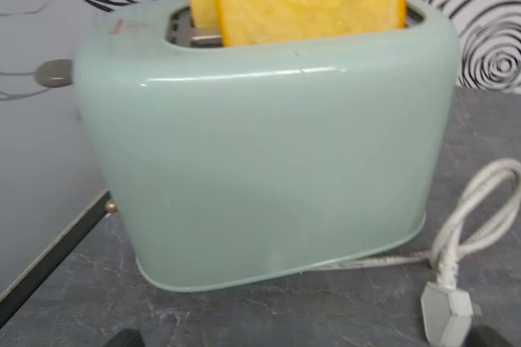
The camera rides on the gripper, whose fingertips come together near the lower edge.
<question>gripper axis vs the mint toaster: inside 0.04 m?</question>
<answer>yes</answer>
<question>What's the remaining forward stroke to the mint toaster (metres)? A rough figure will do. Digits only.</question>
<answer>0.10</answer>
